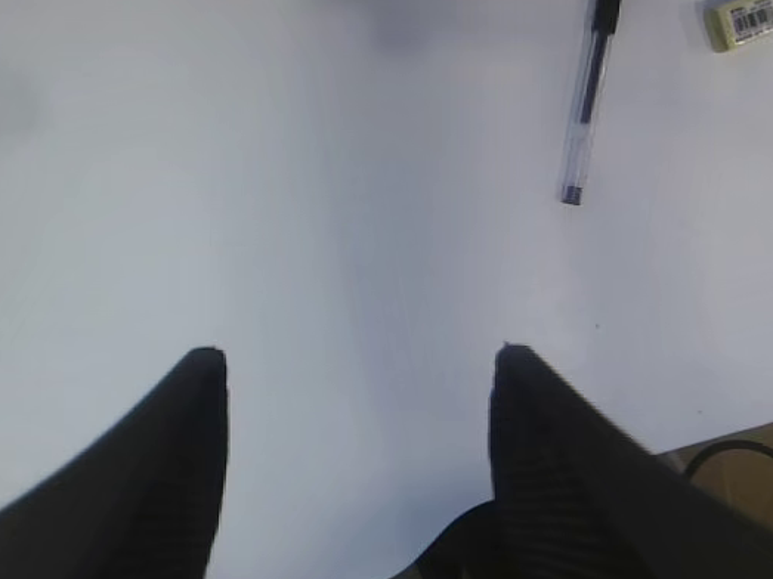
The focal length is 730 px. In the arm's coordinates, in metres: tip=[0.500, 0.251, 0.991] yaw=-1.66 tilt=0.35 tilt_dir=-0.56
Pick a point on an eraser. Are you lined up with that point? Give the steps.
Eraser: pixel (742, 18)
Spot straight below the gripper: (276, 249)
Offset right in the picture: about 0.225 m
Offset up in the picture: about 0.112 m
Picture right, in the arm's axes = (cos(yaw), sin(yaw)) = (cos(-1.66), sin(-1.66)) = (-0.089, -0.996)
Picture up, in the arm's axes = (-sin(yaw), cos(yaw)) = (0.996, -0.089)
Move = offset right * picture right + offset up * picture up = 0.225 * (-0.089, -0.996) + 0.112 * (0.996, -0.089) = (0.092, -0.234) m
Goal = tip + move = (0.500, 0.251) + (0.092, -0.234) = (0.592, 0.017) m
Length of the move = sqrt(0.092^2 + (-0.234)^2) = 0.251 m
Lined up (within 0.02 m)? 0.251 >= 0.02, so no
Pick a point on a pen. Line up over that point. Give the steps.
Pen: pixel (597, 48)
Spot straight below the gripper: (276, 249)
Offset right in the picture: about 0.154 m
Offset up in the picture: about 0.097 m
Picture right, in the arm's axes = (cos(yaw), sin(yaw)) = (cos(-1.66), sin(-1.66)) = (-0.089, -0.996)
Picture up, in the arm's axes = (-sin(yaw), cos(yaw)) = (0.996, -0.089)
Move = offset right * picture right + offset up * picture up = 0.154 * (-0.089, -0.996) + 0.097 * (0.996, -0.089) = (0.083, -0.162) m
Goal = tip + move = (0.500, 0.251) + (0.083, -0.162) = (0.583, 0.089) m
Length of the move = sqrt(0.083^2 + (-0.162)^2) = 0.182 m
Lined up already (within 0.02 m)? 0.182 >= 0.02, so no
